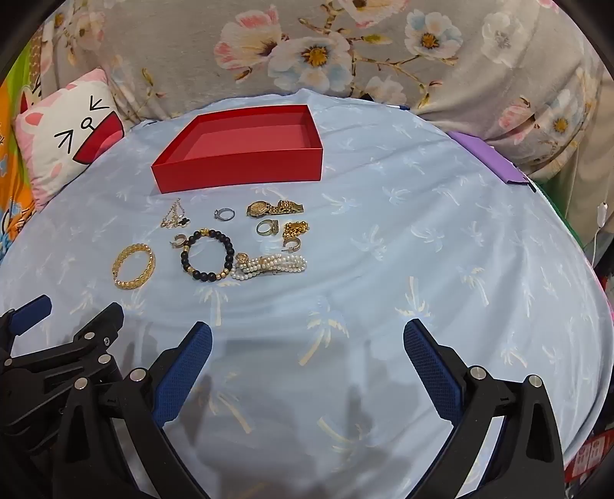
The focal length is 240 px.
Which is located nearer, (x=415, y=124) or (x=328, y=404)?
(x=328, y=404)

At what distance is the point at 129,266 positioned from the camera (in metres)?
0.21

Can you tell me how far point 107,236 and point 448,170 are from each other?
23.04 inches

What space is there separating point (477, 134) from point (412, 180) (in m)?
0.50

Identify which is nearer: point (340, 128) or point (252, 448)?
point (252, 448)

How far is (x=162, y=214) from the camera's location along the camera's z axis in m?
0.27

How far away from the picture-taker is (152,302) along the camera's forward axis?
0.19 m

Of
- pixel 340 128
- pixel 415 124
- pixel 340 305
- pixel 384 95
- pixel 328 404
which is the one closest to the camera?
pixel 328 404

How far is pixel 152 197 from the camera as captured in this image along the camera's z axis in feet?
0.96

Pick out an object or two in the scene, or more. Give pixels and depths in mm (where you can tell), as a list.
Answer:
- gold cuff bangle [133, 266]
- silver ring [223, 214]
- empty red box [246, 171]: 292 mm
- gold watch [274, 208]: 270 mm
- black bead bracelet [207, 255]
- cat-face pillow [65, 138]

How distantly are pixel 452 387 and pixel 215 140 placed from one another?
511 millimetres

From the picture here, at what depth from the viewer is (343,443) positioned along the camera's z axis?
0.12 m

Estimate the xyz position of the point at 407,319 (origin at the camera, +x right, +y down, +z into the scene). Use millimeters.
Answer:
(84, 53, 186)

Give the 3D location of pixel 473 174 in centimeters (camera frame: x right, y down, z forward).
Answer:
(34.7, -17.7, 39.0)

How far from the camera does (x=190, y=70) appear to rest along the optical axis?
1.426ft

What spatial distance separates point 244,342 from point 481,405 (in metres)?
0.16

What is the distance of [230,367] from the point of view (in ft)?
0.51

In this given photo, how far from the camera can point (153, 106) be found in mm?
500
